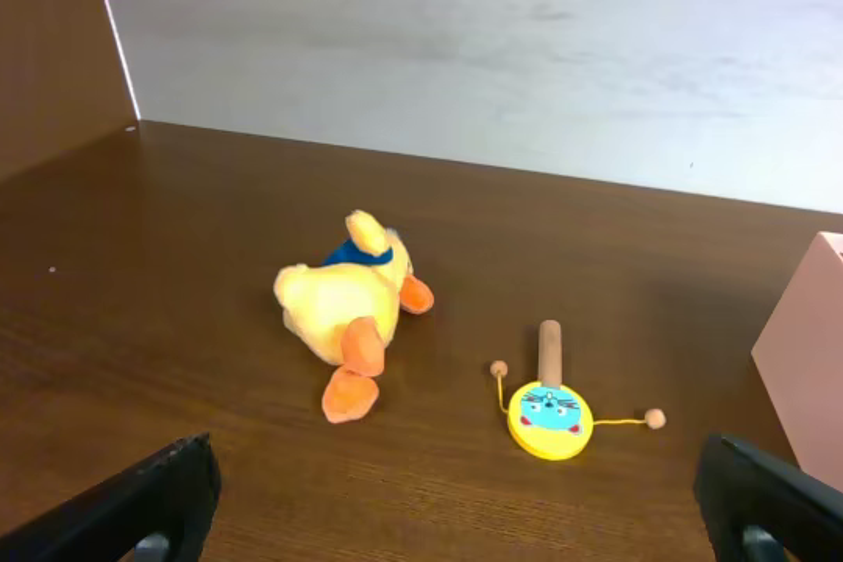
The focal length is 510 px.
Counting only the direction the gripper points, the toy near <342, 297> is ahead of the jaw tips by 20 cm.
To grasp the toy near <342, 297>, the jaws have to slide left.
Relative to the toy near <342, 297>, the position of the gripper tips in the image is lower.
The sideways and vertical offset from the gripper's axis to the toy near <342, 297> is 7 cm to the left and 7 cm down.
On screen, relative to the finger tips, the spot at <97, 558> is lower.
